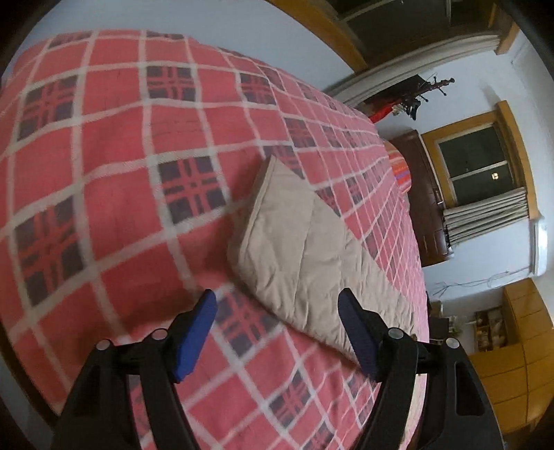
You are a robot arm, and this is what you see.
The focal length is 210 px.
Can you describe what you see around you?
I see a bed with a red plaid cover and a beige, cloth-like item lying on it. Wood-framed windows are in the background, and the view is tilted. My dark gripper fingers show at the bottom edge.
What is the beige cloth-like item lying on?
A red plaid bedspread
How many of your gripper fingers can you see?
Two
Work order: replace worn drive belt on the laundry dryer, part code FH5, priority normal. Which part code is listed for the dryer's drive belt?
FH5
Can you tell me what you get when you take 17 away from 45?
Taking 17 away from 45 leaves 28.
Estimate depth: the red plaid bedspread at pixel x=121, y=166. Report lengths in cm.
9.1
Of the surface at x=294, y=117 and the surface at x=182, y=269, which has the smaller depth?
surface at x=182, y=269
